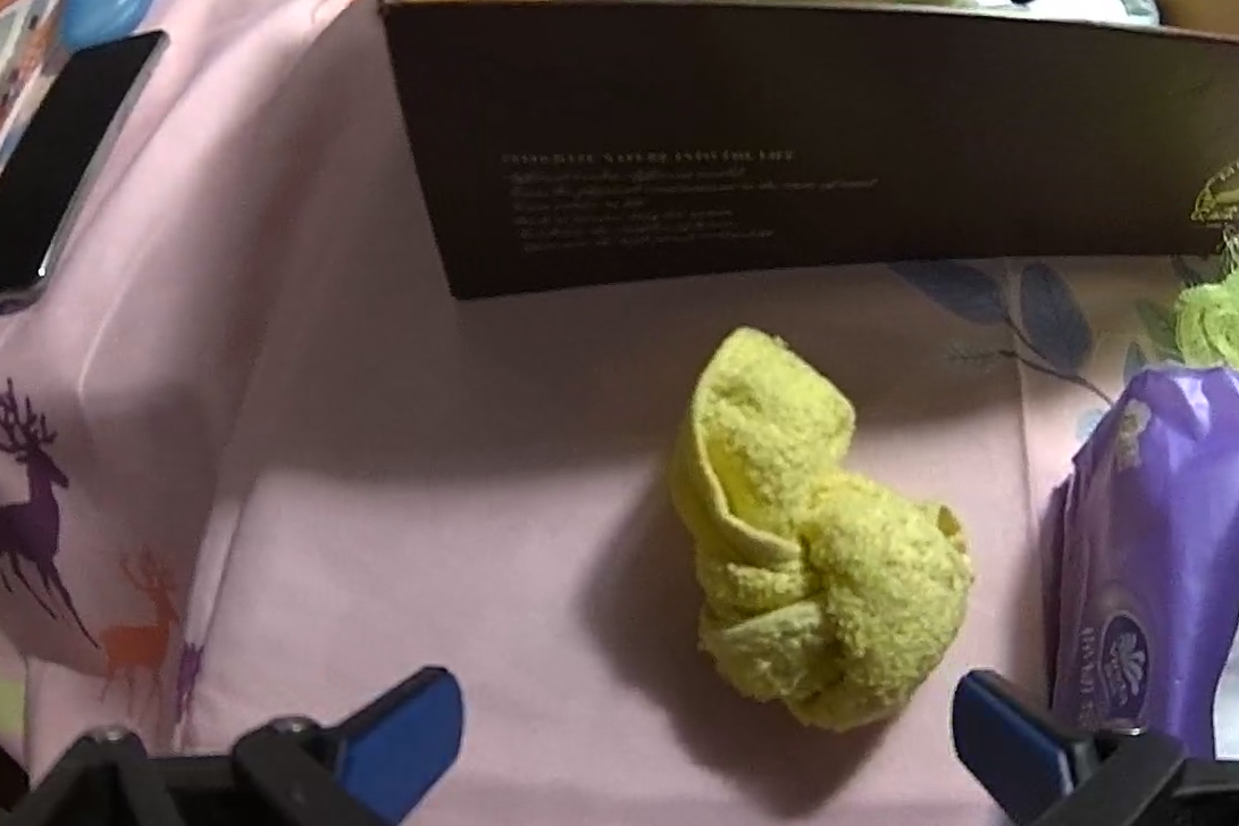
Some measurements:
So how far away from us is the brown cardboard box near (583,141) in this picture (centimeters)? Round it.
21 cm.
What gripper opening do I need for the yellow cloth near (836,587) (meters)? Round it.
0.05 m.
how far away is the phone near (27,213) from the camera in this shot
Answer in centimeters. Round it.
29 cm.
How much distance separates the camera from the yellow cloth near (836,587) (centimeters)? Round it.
18 cm.
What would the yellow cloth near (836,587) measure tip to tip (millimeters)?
80 mm.
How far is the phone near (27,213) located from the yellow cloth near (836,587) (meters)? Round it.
0.40 m.
